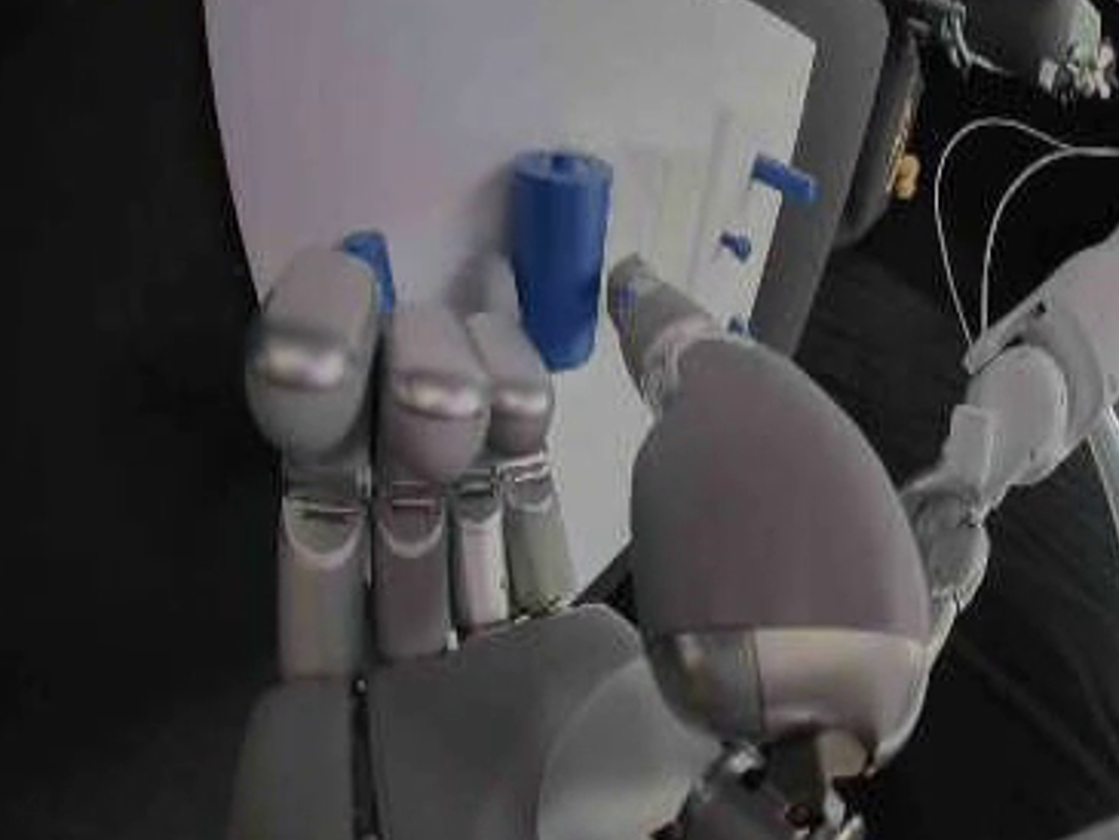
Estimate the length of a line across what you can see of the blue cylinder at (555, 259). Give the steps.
Real size ≈ 2.9 cm
Opposite edges: (512, 258), (601, 262)
Apparent size = √((601 - 512)² + (262 - 258)²) = 89 px
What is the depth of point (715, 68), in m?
0.182
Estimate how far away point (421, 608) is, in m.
0.085
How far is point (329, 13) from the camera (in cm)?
7.3
